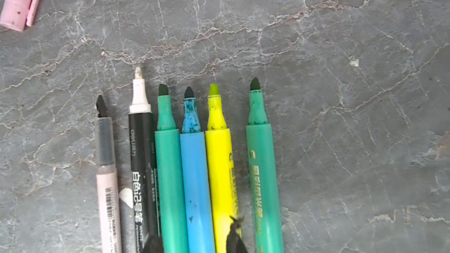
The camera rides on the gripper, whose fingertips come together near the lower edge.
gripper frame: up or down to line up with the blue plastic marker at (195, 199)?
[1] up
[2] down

2

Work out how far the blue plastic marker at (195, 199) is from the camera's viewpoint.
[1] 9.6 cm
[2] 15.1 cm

2

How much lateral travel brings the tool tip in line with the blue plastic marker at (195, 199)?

right: 0.4 cm

